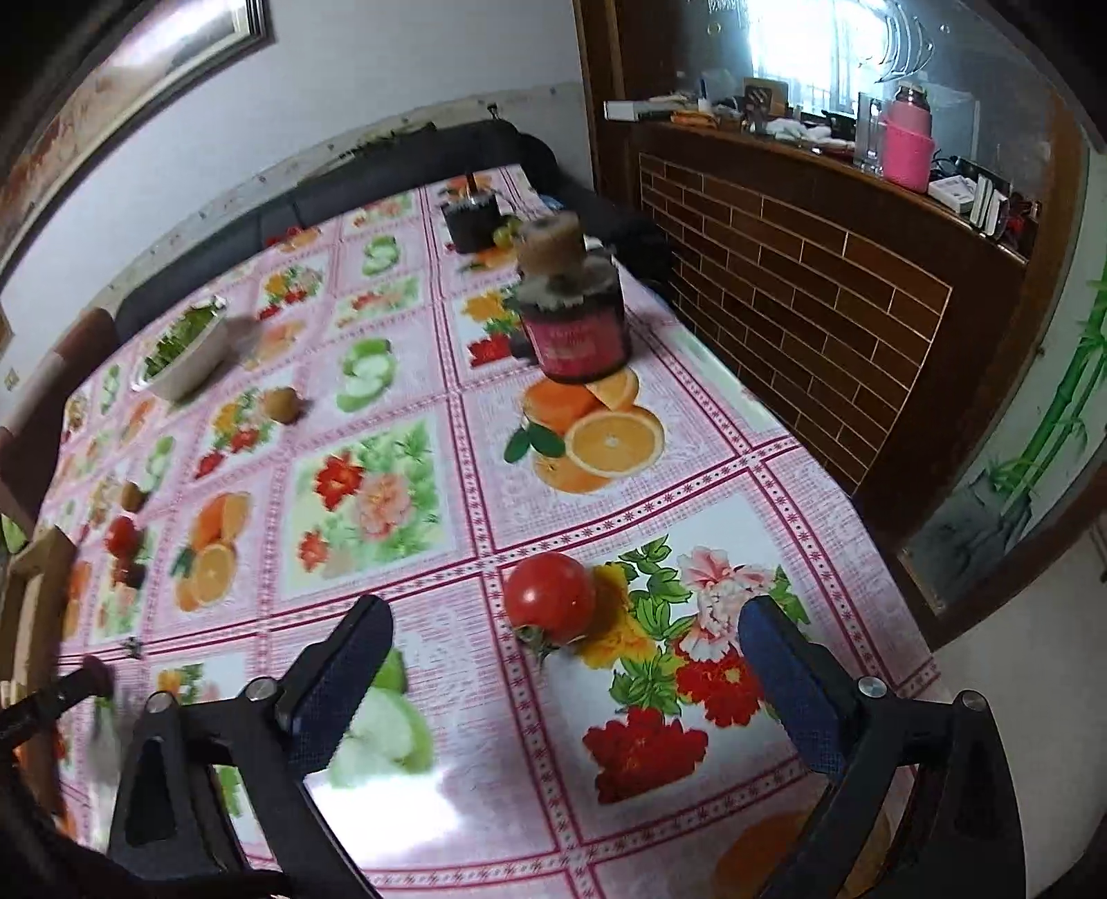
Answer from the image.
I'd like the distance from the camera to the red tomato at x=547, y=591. 0.136 m
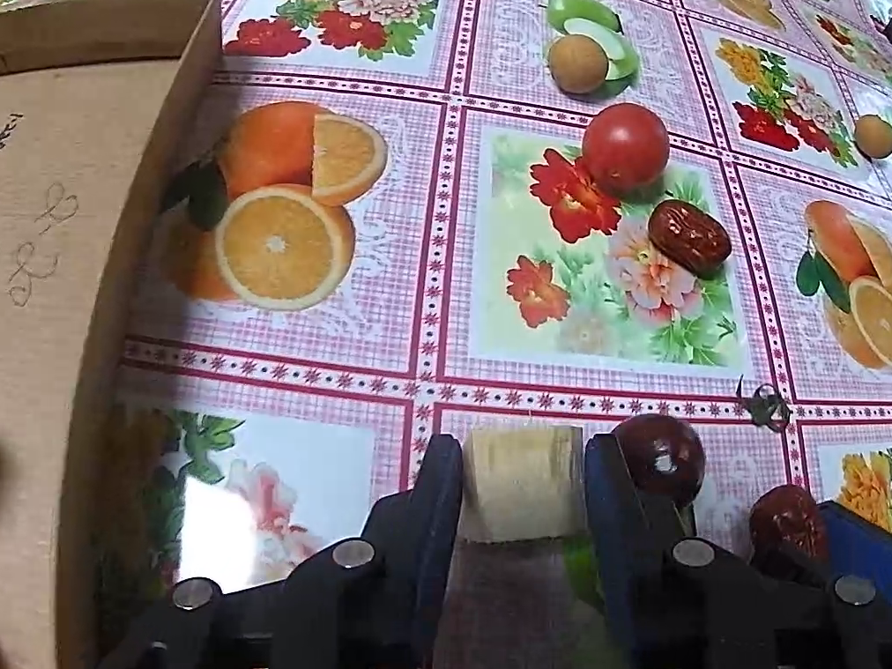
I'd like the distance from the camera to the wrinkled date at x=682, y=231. 0.180 m
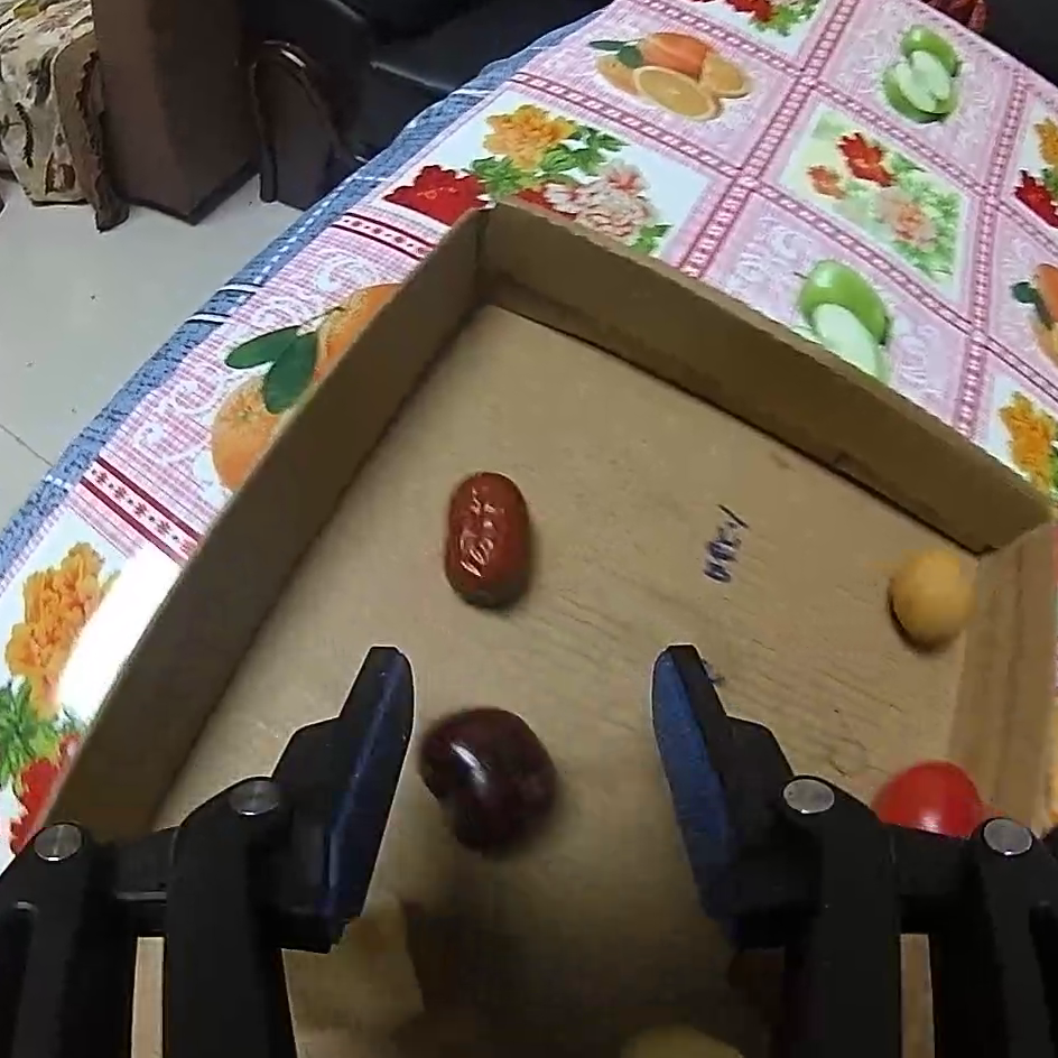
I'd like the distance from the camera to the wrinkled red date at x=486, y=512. 0.161 m
